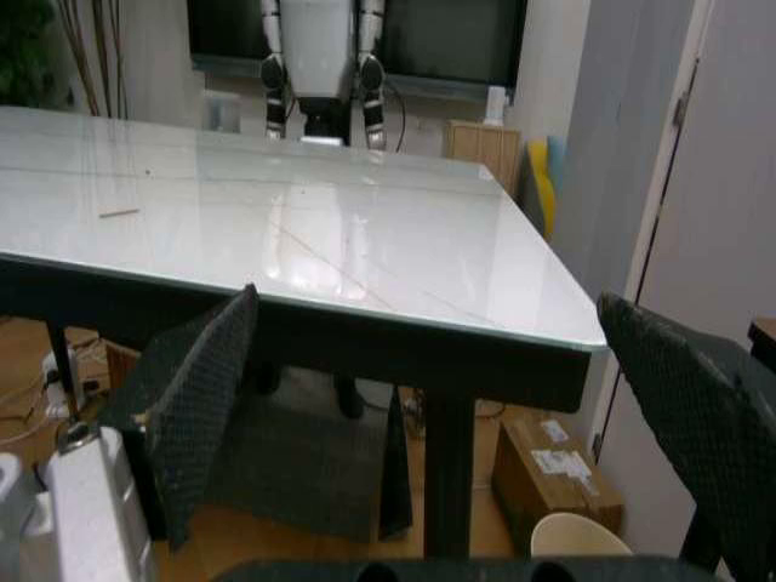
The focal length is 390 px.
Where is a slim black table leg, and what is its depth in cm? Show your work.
Position in the image: (449, 415)
Endpoints: (426, 475), (471, 475)
Apparent size = 471 - 426 = 45 px
Actual size ~ 4.2 cm
Distance = focal length * actual size / apparent size = 390 * 4.2 / 45 = 36.4 cm
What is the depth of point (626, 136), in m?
1.12
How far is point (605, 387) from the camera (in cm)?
104.7
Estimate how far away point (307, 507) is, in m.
1.05
